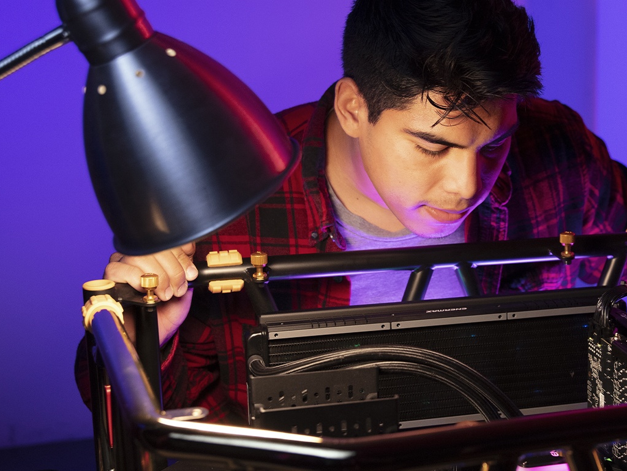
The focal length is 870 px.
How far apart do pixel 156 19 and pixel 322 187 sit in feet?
3.16

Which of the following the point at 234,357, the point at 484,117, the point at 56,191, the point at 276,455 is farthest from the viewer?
the point at 56,191

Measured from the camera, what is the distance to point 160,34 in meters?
0.46

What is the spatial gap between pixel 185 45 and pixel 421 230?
832mm

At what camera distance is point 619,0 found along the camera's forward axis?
6.96 feet

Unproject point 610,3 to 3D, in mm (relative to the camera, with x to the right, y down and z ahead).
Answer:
(767, -601, 2187)

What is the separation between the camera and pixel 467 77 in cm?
108

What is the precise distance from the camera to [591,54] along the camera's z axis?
7.62 ft

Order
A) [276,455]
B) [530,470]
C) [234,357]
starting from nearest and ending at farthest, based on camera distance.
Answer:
[276,455]
[530,470]
[234,357]

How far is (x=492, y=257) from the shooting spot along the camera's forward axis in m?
1.06

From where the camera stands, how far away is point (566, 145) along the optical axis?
164 centimetres

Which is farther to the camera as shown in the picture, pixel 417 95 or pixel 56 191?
pixel 56 191

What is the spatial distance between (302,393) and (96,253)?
5.86ft

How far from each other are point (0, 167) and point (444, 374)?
1.86 m

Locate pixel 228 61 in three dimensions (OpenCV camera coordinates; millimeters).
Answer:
(-221, -458, 2319)

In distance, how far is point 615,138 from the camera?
225 centimetres

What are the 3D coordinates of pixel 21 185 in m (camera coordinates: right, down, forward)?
(-0.77, -0.13, 2.37)

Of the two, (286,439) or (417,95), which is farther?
(417,95)

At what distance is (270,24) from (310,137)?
866 millimetres

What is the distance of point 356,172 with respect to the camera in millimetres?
1470

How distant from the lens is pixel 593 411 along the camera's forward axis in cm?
51

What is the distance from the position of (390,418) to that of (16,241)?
1.86 meters

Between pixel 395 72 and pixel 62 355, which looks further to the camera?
pixel 62 355
